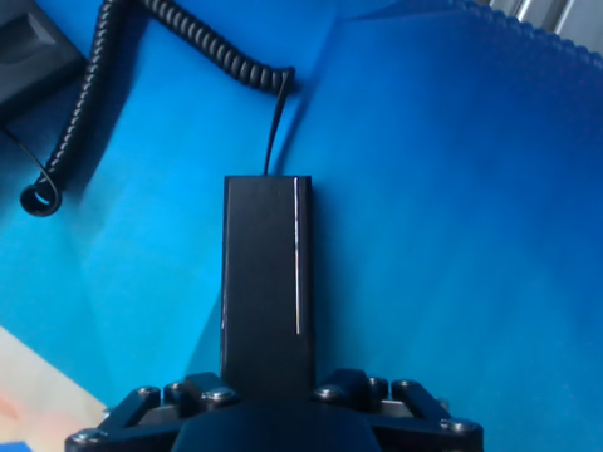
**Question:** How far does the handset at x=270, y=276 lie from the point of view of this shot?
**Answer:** 273 millimetres.

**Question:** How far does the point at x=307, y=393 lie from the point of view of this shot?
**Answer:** 266 millimetres.

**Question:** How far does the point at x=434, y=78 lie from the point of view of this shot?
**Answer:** 309 millimetres.

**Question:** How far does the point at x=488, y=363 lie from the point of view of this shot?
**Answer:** 301 millimetres.

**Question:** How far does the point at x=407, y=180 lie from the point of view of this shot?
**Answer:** 305 millimetres.

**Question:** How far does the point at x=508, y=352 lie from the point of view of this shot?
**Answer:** 302 millimetres.

